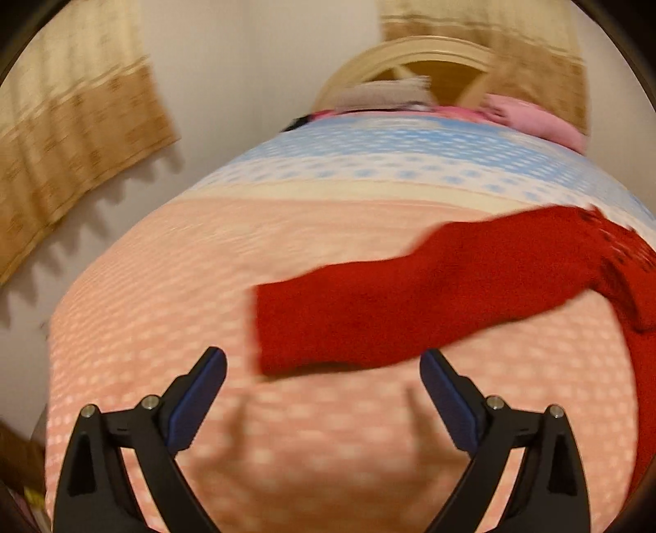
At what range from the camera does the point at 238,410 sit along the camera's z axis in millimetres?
136

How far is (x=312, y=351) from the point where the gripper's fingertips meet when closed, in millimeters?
20

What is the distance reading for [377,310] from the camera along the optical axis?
0.546 feet

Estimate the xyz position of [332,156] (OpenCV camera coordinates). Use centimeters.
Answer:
(2.7, -26.6, 49.2)

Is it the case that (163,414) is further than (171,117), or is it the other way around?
(171,117)

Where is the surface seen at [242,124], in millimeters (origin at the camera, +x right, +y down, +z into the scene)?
(-589, -1182, 1574)

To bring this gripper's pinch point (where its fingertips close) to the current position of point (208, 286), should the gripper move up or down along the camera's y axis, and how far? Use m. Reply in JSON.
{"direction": "up", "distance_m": 0.028}

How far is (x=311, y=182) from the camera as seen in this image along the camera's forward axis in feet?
1.282

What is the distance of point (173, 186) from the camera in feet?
4.015

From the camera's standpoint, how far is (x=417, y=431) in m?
0.112

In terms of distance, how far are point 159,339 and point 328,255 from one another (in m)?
0.180

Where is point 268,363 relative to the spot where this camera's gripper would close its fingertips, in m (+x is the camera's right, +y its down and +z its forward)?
(-0.032, 0.018, 0.019)

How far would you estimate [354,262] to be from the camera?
22.2cm

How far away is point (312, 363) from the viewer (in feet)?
0.512

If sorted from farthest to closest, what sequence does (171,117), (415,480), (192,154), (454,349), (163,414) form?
(192,154), (171,117), (454,349), (415,480), (163,414)

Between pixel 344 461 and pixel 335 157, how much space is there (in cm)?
51.0

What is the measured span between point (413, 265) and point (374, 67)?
172.7cm

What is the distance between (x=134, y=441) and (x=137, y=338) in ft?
0.645

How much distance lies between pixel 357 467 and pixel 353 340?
77mm

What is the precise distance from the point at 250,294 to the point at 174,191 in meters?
1.408

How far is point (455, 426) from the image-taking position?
2.67 inches

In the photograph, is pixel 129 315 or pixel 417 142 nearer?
pixel 129 315

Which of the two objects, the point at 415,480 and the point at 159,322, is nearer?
the point at 415,480

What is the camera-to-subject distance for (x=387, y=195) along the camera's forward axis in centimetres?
31.6

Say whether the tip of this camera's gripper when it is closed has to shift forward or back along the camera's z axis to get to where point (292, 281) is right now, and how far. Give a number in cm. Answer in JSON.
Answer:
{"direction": "forward", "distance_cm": 7.5}

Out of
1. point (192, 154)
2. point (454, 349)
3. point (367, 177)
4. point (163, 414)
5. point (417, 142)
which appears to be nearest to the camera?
point (163, 414)

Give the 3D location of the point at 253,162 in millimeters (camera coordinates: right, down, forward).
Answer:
(-168, -295, 565)
